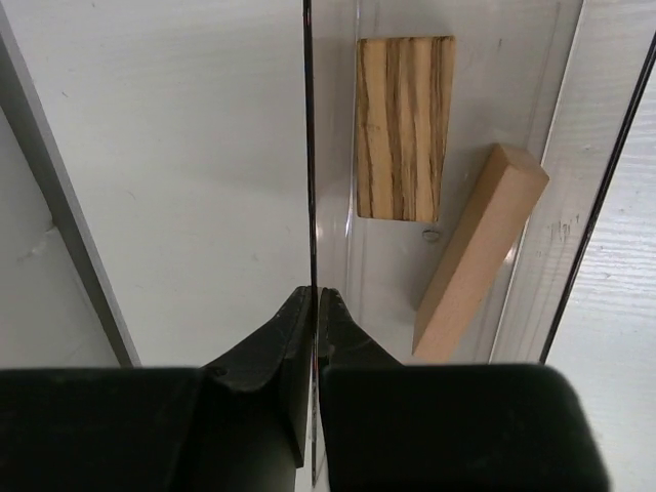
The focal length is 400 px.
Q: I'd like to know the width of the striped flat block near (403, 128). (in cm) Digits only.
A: 2.9
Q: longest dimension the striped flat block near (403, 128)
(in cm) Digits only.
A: 5.8
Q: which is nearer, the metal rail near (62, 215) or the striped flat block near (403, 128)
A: striped flat block
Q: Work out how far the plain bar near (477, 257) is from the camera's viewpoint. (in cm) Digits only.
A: 15.3
